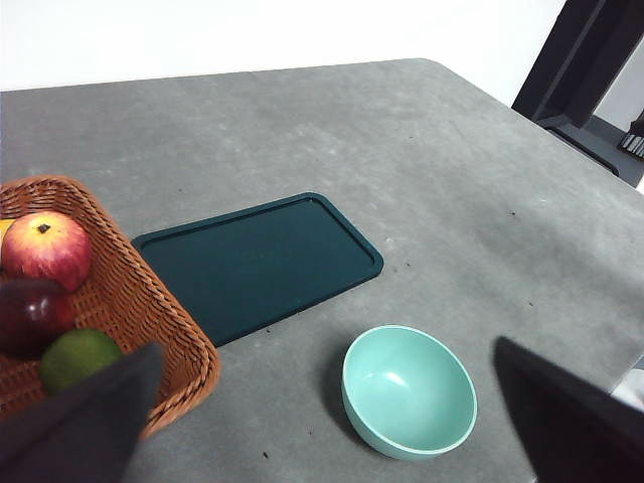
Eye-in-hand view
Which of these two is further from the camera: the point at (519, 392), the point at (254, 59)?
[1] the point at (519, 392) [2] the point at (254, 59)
[2] the point at (254, 59)

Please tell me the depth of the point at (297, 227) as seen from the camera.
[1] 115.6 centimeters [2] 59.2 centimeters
[2] 59.2 centimeters

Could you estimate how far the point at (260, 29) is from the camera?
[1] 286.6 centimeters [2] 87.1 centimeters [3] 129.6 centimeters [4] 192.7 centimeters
[2] 87.1 centimeters

